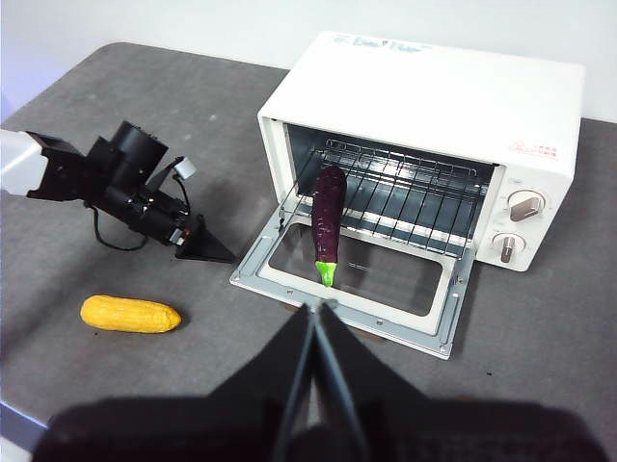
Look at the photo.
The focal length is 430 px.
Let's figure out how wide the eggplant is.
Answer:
about 1.4 in
